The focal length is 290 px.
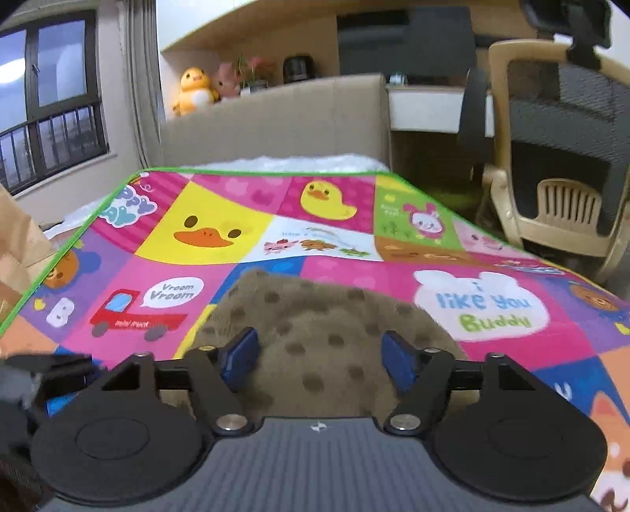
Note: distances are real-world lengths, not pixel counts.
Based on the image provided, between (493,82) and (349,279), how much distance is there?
0.631 m

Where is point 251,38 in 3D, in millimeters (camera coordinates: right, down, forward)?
(-455, -1487, 1434)

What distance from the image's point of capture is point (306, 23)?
1.250 m

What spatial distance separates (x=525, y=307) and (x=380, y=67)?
4.450 ft

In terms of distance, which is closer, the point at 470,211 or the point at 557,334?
the point at 557,334

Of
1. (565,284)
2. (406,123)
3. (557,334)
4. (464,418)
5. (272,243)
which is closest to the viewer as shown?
(464,418)

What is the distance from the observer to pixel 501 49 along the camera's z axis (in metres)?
0.419

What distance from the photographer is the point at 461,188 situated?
116.6 centimetres

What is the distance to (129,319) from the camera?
0.911 ft

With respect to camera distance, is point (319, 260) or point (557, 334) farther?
point (319, 260)

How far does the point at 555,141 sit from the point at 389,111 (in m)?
0.652

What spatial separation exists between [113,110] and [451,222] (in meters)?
2.613

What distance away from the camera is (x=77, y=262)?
312 mm

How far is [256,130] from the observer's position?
120.9 cm

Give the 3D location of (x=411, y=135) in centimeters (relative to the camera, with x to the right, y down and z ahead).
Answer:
(38.0, -55.8, 110.7)

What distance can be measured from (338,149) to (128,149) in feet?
6.554

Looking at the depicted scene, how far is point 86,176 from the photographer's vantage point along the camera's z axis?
1.733m

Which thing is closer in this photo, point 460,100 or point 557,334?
point 557,334

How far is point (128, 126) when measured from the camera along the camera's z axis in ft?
6.163

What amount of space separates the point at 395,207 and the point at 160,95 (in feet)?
6.168

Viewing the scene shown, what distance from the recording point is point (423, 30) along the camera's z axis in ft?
3.222

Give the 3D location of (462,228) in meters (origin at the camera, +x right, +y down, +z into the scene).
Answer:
(0.321, -0.089, 0.610)

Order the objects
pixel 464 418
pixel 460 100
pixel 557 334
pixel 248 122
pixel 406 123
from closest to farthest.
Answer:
1. pixel 464 418
2. pixel 557 334
3. pixel 460 100
4. pixel 406 123
5. pixel 248 122
